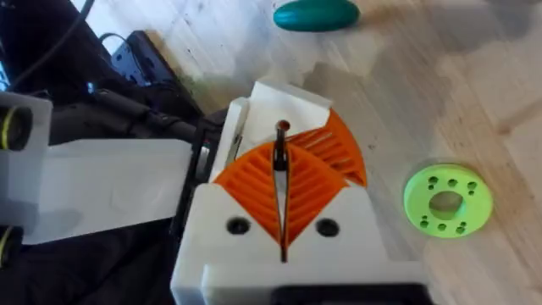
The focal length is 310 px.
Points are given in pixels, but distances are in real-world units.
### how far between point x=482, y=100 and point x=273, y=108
~25.0 cm

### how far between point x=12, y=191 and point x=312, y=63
~30.1 cm

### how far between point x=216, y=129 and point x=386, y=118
~22.8 cm

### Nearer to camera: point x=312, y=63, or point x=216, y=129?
point x=216, y=129

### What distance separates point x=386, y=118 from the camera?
~35.9 cm

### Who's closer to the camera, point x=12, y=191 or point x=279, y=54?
point x=12, y=191

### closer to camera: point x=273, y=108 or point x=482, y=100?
point x=273, y=108

